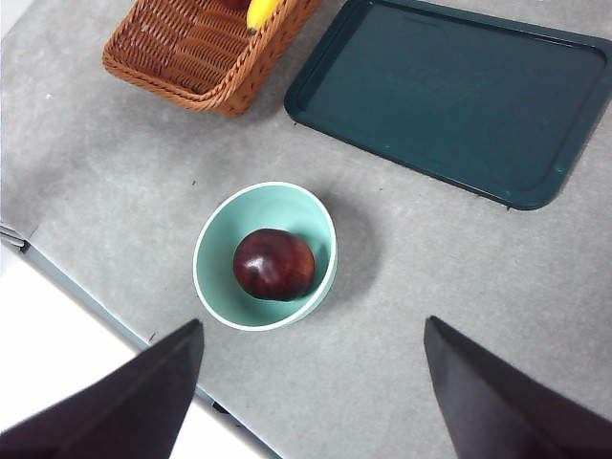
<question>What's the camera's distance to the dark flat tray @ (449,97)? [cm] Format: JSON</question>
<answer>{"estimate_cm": 38.7}</answer>
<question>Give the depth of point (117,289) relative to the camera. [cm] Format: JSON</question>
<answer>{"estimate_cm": 43.4}</answer>
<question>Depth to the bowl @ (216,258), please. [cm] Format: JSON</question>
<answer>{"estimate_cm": 35.9}</answer>
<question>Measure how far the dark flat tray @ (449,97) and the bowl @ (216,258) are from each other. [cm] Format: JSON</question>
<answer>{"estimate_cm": 25.0}</answer>
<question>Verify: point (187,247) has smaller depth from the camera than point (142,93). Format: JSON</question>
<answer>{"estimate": true}</answer>
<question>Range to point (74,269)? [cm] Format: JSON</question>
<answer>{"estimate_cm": 46.2}</answer>
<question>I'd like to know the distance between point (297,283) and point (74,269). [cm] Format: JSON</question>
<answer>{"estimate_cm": 27.5}</answer>
